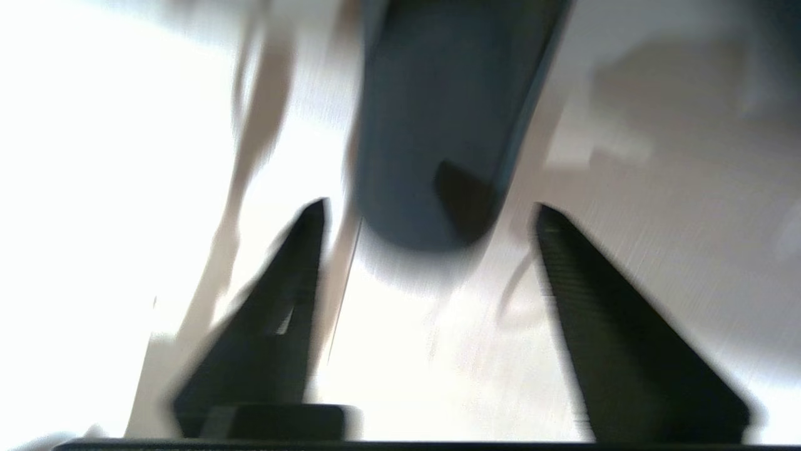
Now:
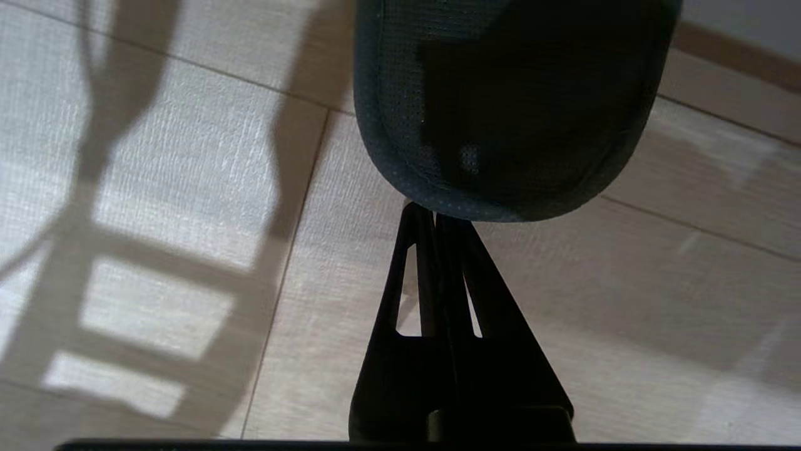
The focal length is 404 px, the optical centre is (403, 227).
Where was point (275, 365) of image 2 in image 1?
[350, 284]
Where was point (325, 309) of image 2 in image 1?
[381, 246]
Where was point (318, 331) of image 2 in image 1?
[378, 261]
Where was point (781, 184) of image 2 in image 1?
[721, 147]
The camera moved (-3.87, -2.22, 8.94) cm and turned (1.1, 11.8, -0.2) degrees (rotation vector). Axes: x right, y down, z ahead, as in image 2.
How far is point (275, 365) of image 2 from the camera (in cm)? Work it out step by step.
Same point in image 1: (350, 284)
Lens distortion: small
Corrected for the turn = (350, 284) rotated by (-1.1, -11.8, 0.2) degrees = (261, 295)
Disparity in y = 295 − 365 = -70 px
Pixels from centre = 295 − 227 = 68 px
Depth = (focal length × move down − pixels from centre × move ahead) ÷ disparity = (404 × (-2.22) − 68 × 8.94) ÷ (-70) = (-896.88 − 607.92) ÷ (-70) = -1504.8 ÷ (-70) = 21.5 cm
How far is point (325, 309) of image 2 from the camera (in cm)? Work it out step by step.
Same point in image 1: (381, 246)
Lens distortion: small
Corrected for the turn = (381, 246) rotated by (-1.1, -11.8, 0.2) degrees = (295, 254)
Disparity in y = 254 − 309 = -55 px
Pixels from centre = 254 − 227 = 27 px
Depth = (focal length × move down − pixels from centre × move ahead) ÷ disparity = (404 × (-2.22) − 27 × 8.94) ÷ (-55) = (-896.88 − 241.38) ÷ (-55) = -1138.26 ÷ (-55) = 20.7 cm
